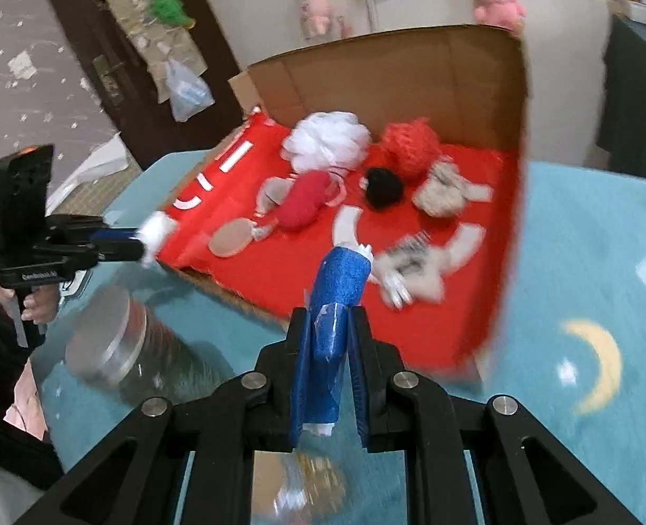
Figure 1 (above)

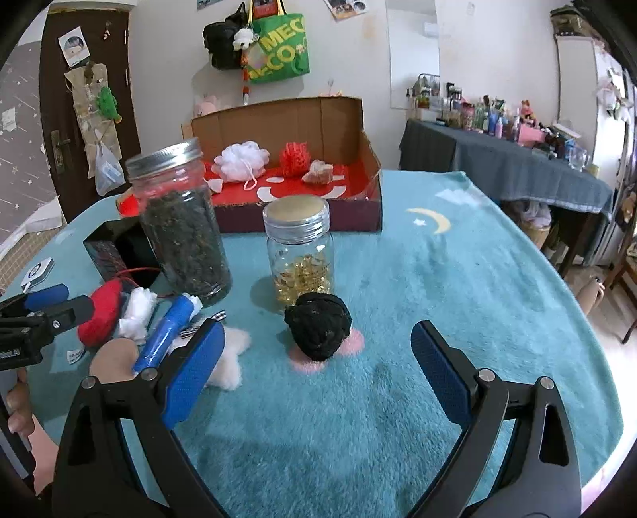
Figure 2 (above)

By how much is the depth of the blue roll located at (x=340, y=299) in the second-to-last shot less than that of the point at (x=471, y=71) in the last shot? 78.7 centimetres.
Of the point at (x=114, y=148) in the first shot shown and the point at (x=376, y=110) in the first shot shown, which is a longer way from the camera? The point at (x=114, y=148) in the first shot shown.
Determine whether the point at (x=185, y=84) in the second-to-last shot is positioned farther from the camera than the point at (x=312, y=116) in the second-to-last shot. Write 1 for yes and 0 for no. 1
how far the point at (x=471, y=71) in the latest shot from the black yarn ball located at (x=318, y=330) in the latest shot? 162.5 centimetres.
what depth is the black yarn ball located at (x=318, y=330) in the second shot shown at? 13.2 centimetres.
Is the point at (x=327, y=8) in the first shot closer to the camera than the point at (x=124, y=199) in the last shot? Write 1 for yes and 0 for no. 0
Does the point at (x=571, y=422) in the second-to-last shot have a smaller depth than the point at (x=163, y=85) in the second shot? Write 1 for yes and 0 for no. 1
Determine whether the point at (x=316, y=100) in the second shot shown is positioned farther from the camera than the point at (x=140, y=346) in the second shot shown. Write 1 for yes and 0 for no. 1
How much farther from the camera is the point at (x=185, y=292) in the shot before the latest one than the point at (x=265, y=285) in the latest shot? 12.5 centimetres.
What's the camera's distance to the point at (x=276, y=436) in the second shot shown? 10.4 centimetres.
